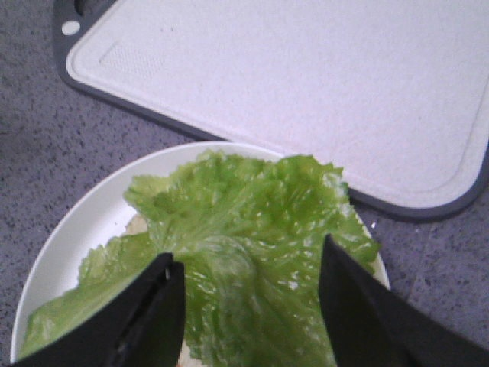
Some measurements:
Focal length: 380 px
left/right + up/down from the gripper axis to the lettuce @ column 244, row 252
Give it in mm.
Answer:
2 mm left, then 21 mm down
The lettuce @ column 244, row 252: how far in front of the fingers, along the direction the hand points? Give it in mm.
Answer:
Approx. 48 mm
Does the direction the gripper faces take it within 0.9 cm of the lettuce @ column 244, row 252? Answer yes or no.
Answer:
No
